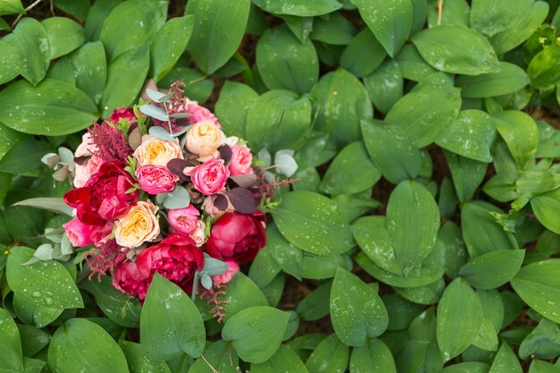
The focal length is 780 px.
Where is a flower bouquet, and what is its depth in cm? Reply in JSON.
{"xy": [165, 197], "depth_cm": 106.4}
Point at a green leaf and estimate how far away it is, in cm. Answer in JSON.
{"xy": [411, 224], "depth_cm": 118.2}
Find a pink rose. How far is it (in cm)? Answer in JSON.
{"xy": [85, 233], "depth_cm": 106.2}
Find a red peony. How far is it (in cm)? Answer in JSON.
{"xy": [104, 195], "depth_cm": 101.5}
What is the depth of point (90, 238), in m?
1.07
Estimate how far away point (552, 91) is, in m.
1.27
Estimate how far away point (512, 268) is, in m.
1.16
